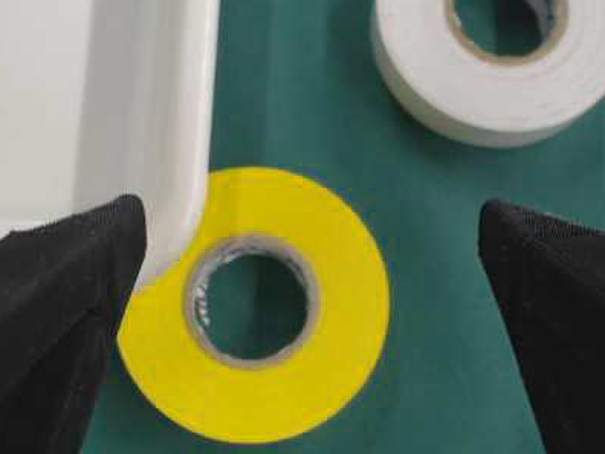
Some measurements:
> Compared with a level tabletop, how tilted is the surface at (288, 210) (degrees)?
2°
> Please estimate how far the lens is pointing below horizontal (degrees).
79°
